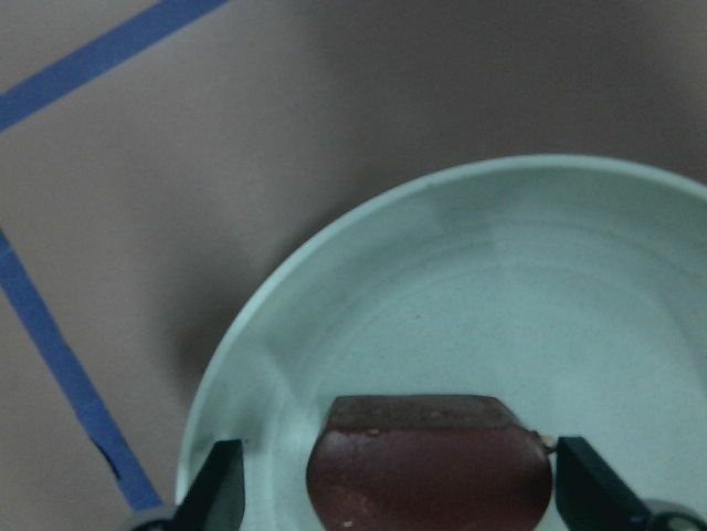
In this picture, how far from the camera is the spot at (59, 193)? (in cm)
15.9 centimetres

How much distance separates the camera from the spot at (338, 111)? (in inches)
6.1 inches

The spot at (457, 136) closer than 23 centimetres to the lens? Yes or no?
yes

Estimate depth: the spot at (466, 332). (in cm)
15.8 centimetres

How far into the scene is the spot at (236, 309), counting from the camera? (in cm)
16.2 centimetres

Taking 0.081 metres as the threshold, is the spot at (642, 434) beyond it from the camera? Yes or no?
yes

